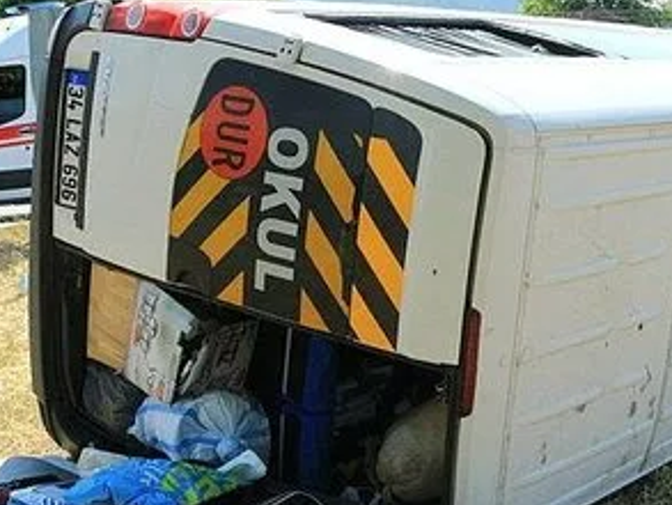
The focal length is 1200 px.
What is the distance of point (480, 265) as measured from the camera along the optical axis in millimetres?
3604

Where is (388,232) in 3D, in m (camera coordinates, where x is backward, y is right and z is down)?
(-3.71, 0.16, -0.06)

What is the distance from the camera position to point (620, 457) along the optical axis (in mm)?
4589

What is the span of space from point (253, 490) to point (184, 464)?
254 mm

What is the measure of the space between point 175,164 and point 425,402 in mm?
1251

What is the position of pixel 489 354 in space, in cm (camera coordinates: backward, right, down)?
(-370, 48, 32)

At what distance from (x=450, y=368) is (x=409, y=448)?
26.4 inches

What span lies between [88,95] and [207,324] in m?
0.93

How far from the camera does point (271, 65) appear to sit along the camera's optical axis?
12.9 ft

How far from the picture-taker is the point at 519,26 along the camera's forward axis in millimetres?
5356

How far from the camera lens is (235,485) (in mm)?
4158

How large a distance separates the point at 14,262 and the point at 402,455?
6.49m

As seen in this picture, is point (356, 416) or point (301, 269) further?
point (356, 416)

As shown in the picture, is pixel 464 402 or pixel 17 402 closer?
pixel 464 402

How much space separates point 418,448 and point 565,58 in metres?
1.60

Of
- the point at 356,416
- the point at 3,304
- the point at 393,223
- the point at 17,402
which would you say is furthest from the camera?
the point at 3,304

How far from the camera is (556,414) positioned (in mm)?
4070

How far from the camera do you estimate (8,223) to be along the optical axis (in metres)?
13.0

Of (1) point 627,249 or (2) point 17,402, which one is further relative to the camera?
(2) point 17,402

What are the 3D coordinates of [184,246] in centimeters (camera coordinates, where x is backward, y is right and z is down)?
(-419, -51, -2)

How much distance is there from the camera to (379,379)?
478 cm

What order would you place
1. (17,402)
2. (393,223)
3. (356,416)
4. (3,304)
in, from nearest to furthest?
(393,223) < (356,416) < (17,402) < (3,304)

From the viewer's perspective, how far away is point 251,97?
3.99m
